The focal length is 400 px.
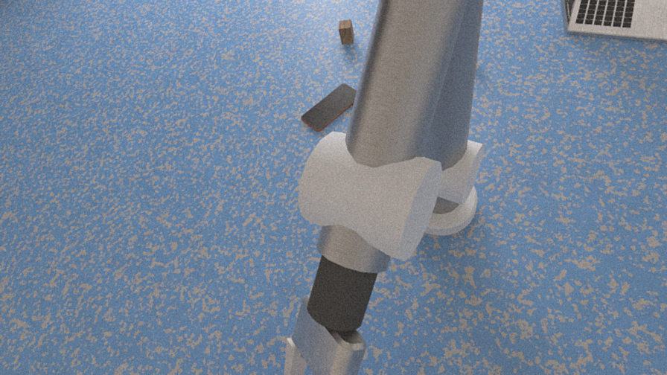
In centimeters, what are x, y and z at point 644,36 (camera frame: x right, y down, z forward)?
(68.4, -33.4, 87.5)

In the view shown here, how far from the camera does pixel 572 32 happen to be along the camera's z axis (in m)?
0.93

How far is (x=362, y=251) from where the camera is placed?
381 millimetres

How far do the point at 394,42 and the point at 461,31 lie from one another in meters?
0.10

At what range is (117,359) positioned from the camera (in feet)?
2.43

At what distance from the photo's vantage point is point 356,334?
411 millimetres

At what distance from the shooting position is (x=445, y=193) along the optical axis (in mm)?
627

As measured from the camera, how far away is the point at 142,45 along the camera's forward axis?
1.31 metres

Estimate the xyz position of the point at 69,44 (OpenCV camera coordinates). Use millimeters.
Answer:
(-939, -510, 1414)

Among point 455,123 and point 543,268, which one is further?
point 543,268

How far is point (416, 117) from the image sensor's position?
357 millimetres

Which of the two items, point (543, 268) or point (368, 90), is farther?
point (543, 268)

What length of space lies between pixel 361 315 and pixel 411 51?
0.865 feet

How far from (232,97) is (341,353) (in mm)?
840

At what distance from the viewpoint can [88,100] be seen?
1.20 meters

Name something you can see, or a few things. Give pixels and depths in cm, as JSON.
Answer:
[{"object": "block", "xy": [346, 31], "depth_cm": 105.9}, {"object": "phone", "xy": [330, 108], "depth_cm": 96.2}]

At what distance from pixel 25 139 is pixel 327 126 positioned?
917 mm
